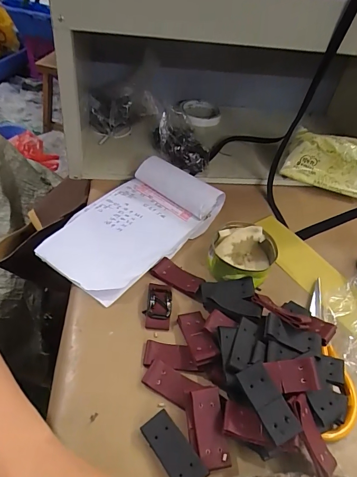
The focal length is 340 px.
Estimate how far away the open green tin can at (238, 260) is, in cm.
44.2
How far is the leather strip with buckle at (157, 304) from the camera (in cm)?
39.4
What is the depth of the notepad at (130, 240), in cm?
47.9
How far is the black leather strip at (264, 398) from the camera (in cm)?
29.0
